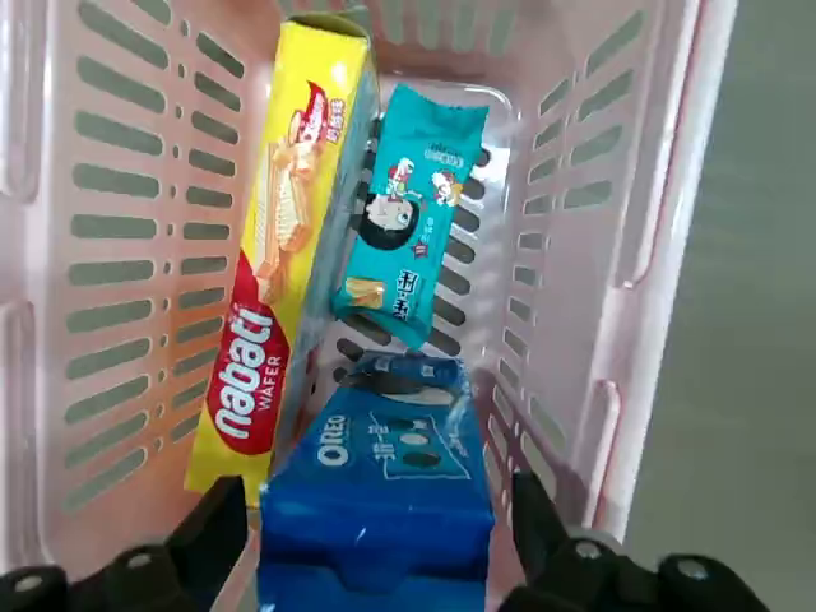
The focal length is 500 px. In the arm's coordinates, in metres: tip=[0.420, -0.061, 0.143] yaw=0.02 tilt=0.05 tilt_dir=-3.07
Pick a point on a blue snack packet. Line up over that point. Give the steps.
Blue snack packet: at (384, 492)
Going straight down, the gripper lands at: (382, 481)
Offset right in the picture: about 0.003 m
Offset up in the picture: about 0.011 m, after correcting for the viewing angle (in raw pixels, the point is below the landing spot)
Picture right, in the arm's axes = (cos(yaw), sin(yaw)) = (cos(0.02), sin(0.02)) = (1.000, 0.020)
Picture up, in the arm's axes = (-sin(yaw), cos(yaw)) = (-0.020, 1.000)
Move = offset right * picture right + offset up * picture up = 0.003 * (1.000, 0.020) + 0.011 * (-0.020, 1.000) = (0.003, 0.011) m
Target = tip + move = (0.420, -0.061) + (0.003, 0.011) = (0.423, -0.050) m
Distance to move = sqrt(0.003^2 + 0.011^2) = 0.011 m
Lined up before moving (within 0.02 m)? 0.011 < 0.02, so yes
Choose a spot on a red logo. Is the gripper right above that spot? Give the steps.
Red logo: at (250, 370)
Going straight down, the gripper lands at: (382, 481)
Offset right in the picture: about -0.058 m
Offset up in the picture: about 0.025 m
Picture right, in the arm's axes = (cos(yaw), sin(yaw)) = (cos(0.02), sin(0.02)) = (1.000, 0.020)
Picture up, in the arm's axes = (-sin(yaw), cos(yaw)) = (-0.020, 1.000)
Move = offset right * picture right + offset up * picture up = -0.058 * (1.000, 0.020) + 0.025 * (-0.020, 1.000) = (-0.059, 0.024) m
Target = tip + move = (0.420, -0.061) + (-0.059, 0.024) = (0.361, -0.037) m
Distance to move = sqrt((-0.059)^2 + 0.024^2) = 0.064 m
Lined up (within 0.02 m)? 0.064 >= 0.02, so no
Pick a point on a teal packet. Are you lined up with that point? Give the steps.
Teal packet: at (411, 216)
Going straight down, the gripper lands at: (382, 481)
Offset right in the picture: about 0.005 m
Offset up in the picture: about 0.089 m
Picture right, in the arm's axes = (cos(yaw), sin(yaw)) = (cos(0.02), sin(0.02)) = (1.000, 0.020)
Picture up, in the arm's axes = (-sin(yaw), cos(yaw)) = (-0.020, 1.000)
Move = offset right * picture right + offset up * picture up = 0.005 * (1.000, 0.020) + 0.089 * (-0.020, 1.000) = (0.003, 0.089) m
Target = tip + move = (0.420, -0.061) + (0.003, 0.089) = (0.423, 0.028) m
Distance to move = sqrt(0.003^2 + 0.089^2) = 0.089 m
Lined up (within 0.02 m)? 0.089 >= 0.02, so no
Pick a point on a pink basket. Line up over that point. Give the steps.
Pink basket: at (639, 230)
Going straight down, the gripper lands at: (382, 481)
Offset right in the picture: about 0.073 m
Offset up in the picture: about 0.078 m
Picture right, in the arm's axes = (cos(yaw), sin(yaw)) = (cos(0.02), sin(0.02)) = (1.000, 0.020)
Picture up, in the arm's axes = (-sin(yaw), cos(yaw)) = (-0.020, 1.000)
Move = offset right * picture right + offset up * picture up = 0.073 * (1.000, 0.020) + 0.078 * (-0.020, 1.000) = (0.071, 0.079) m
Target = tip + move = (0.420, -0.061) + (0.071, 0.079) = (0.491, 0.018) m
Distance to move = sqrt(0.071^2 + 0.079^2) = 0.106 m
Lined up before moving (within 0.02 m)? 0.106 >= 0.02, so no
